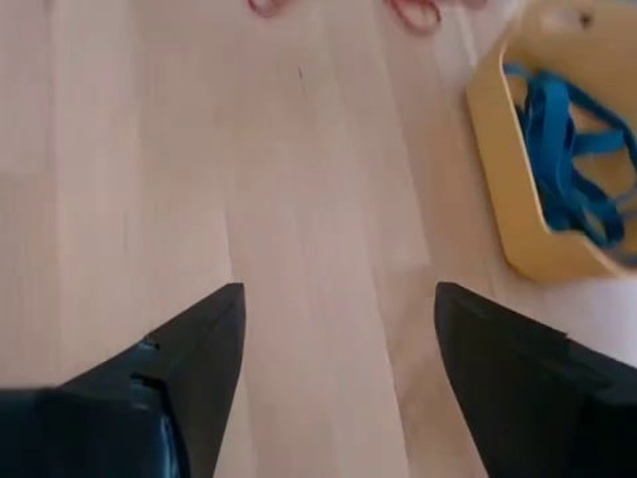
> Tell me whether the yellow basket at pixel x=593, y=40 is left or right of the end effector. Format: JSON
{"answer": "right"}
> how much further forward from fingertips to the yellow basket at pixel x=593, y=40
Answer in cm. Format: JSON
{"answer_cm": 28}
